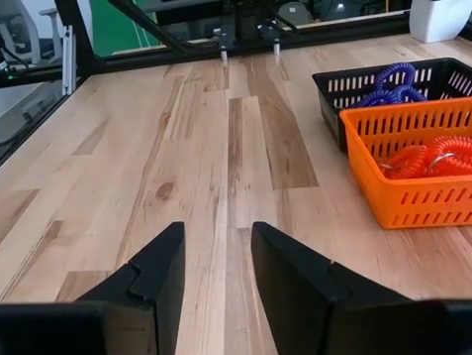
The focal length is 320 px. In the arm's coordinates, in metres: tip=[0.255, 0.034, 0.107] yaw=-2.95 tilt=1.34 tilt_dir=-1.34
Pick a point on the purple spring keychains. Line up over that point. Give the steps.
Purple spring keychains: at (390, 84)
Spot straight below the gripper: below the picture
Offset right in the picture ≈ 0.212 m
Offset up in the picture ≈ 0.293 m
Picture right, in the arm's axes = (cos(yaw), sin(yaw)) = (cos(-2.95), sin(-2.95)) = (-0.982, -0.190)
Picture up, in the arm's axes = (-sin(yaw), cos(yaw)) = (0.190, -0.982)
Move = offset right × picture right + offset up × picture up = 0.212 × (-0.982, -0.190) + 0.293 × (0.190, -0.982) = (-0.153, -0.328) m
Target = tip + move = (0.255, 0.034) + (-0.153, -0.328) = (0.102, -0.294) m
Distance to move = √((-0.153)² + (-0.328)²) = 0.362 m
Lined up before the move (within 0.02 m)? 0.362 ≥ 0.02, so no
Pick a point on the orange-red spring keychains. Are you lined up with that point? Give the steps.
Orange-red spring keychains: at (450, 157)
Spot straight below the gripper: below the picture
Offset right in the picture ≈ 0.178 m
Offset up in the picture ≈ 0.134 m
Picture right, in the arm's axes = (cos(yaw), sin(yaw)) = (cos(-2.95), sin(-2.95)) = (-0.982, -0.190)
Picture up, in the arm's axes = (-sin(yaw), cos(yaw)) = (0.190, -0.982)
Move = offset right × picture right + offset up × picture up = 0.178 × (-0.982, -0.190) + 0.134 × (0.190, -0.982) = (-0.149, -0.165) m
Target = tip + move = (0.255, 0.034) + (-0.149, -0.165) = (0.106, -0.131) m
Distance to move = √((-0.149)² + (-0.165)²) = 0.222 m
Lined up (within 0.02 m)? 0.222 ≥ 0.02, so no
